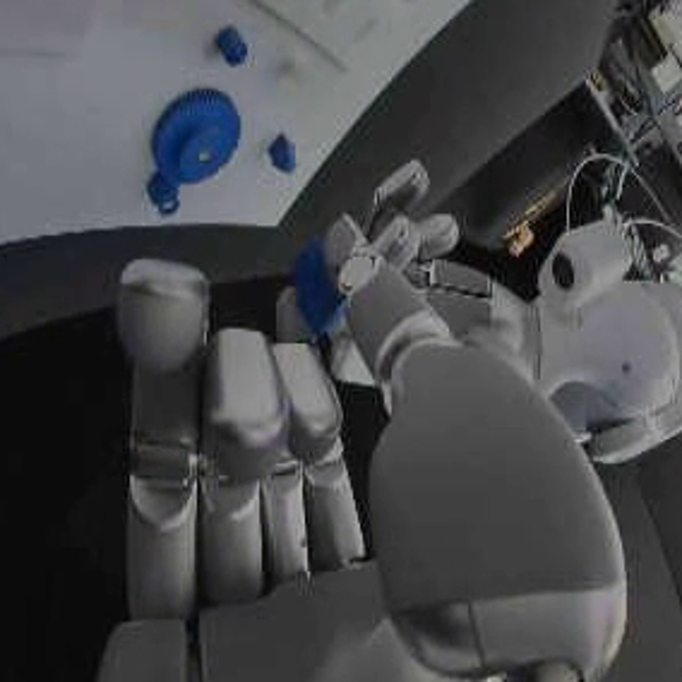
Query: I'd like the distance from the camera to the blue gear at (193, 140). (Unit: inches)
Result: 7.0
Query: Farther one, the point at (510, 169) or the point at (380, 152)?
Result: point at (510, 169)
Query: Find the distance between the point at (111, 258) and the camera. (Unit: inches)
Result: 9.3
Query: Depth to the point at (248, 236), please. (Unit: inches)
Result: 14.1
